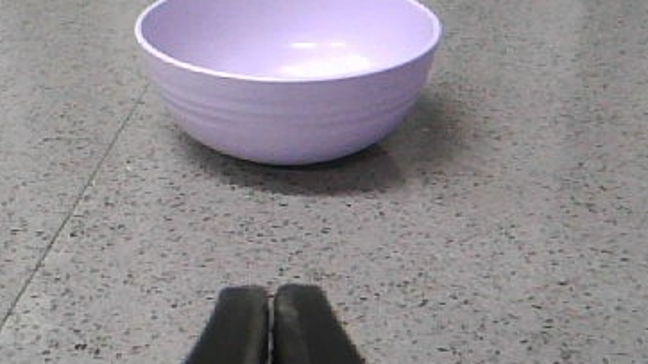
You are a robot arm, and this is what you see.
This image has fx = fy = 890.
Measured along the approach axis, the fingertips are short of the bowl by 32.8 cm.
